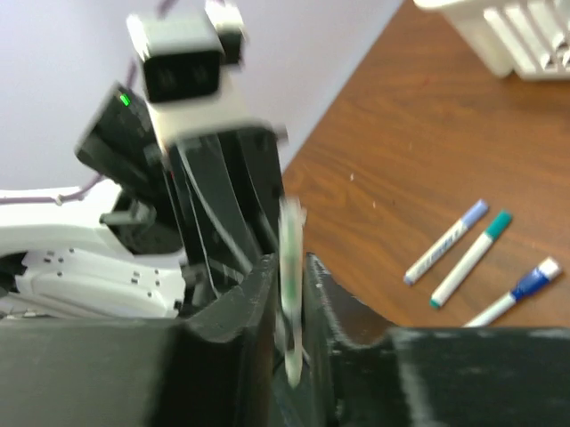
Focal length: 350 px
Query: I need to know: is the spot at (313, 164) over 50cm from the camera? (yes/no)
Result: Yes.
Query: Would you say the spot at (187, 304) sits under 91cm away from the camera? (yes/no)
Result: Yes.
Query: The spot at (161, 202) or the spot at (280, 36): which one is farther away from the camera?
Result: The spot at (280, 36).
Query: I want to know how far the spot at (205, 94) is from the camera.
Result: 20.3cm.
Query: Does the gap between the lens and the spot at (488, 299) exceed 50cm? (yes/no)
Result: No.
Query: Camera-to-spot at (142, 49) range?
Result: 16.9cm.
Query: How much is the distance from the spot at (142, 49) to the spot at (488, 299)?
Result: 35.3cm.
